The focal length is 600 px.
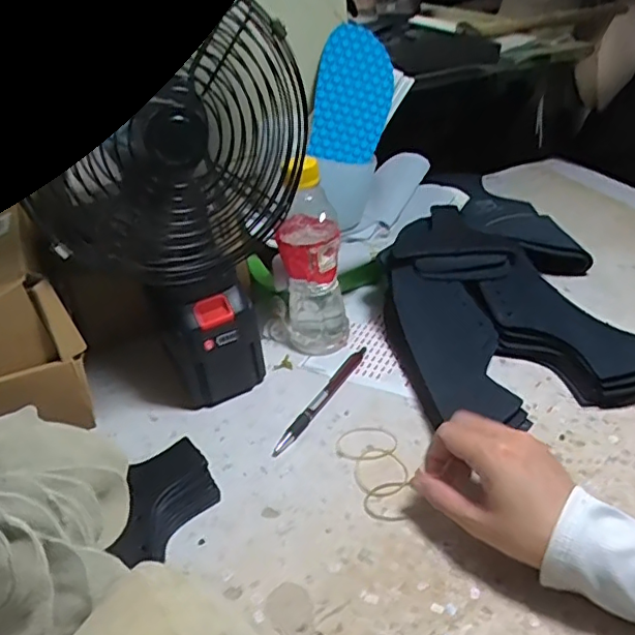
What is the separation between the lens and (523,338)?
0.54m

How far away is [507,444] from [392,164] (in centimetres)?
45.2

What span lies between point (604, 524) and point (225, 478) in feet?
0.89

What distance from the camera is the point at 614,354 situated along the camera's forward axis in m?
0.52

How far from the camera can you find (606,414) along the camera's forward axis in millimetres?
488

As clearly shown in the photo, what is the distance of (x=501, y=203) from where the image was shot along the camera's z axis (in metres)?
0.79

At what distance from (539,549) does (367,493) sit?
0.13 metres

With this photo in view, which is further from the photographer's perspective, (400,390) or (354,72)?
(354,72)

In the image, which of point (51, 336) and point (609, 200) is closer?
point (51, 336)

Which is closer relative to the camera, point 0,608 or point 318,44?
point 0,608

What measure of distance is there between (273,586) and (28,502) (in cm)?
16.5

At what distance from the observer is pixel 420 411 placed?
0.51 meters

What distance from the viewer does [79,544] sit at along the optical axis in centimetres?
34.5

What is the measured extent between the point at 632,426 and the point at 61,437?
427mm

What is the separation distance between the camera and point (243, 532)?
43.1 cm

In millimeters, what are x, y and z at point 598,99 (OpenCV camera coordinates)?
(952, -738, 2030)

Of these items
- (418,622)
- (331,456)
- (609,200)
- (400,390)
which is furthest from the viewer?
(609,200)

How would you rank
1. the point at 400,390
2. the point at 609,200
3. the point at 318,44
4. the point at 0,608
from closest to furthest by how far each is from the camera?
the point at 0,608
the point at 400,390
the point at 318,44
the point at 609,200

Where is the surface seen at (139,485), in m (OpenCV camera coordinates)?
(-0.129, 0.121, 0.432)

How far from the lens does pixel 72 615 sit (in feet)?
1.10

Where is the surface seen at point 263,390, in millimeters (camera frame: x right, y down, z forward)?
(-50, 68, 556)

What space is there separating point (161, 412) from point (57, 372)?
0.398 ft

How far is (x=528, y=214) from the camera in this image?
2.382ft
